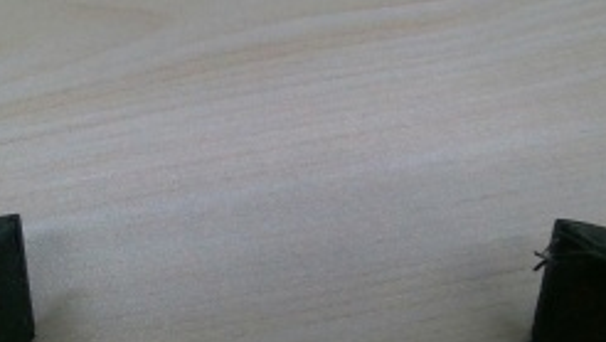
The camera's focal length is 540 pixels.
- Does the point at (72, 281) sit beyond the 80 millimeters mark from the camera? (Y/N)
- Y
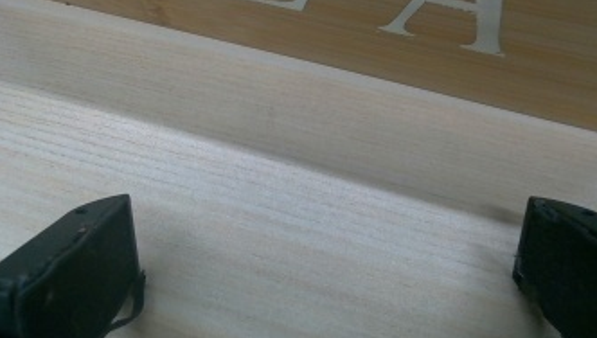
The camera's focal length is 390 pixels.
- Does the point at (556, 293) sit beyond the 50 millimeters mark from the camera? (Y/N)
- Y
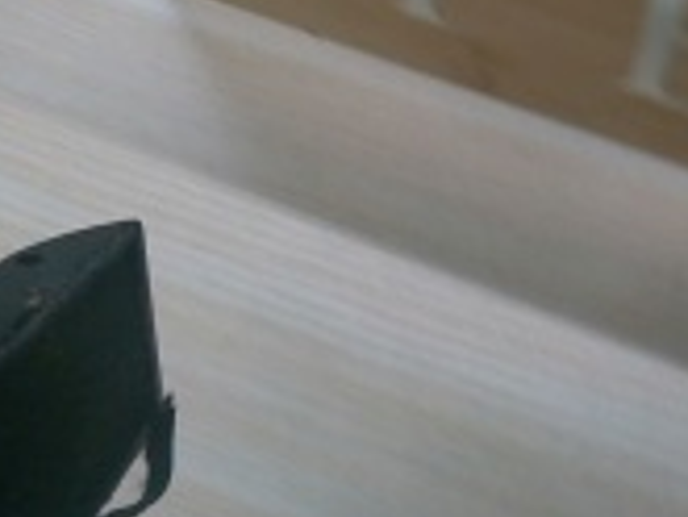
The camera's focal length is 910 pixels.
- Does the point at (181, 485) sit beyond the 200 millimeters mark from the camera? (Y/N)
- N
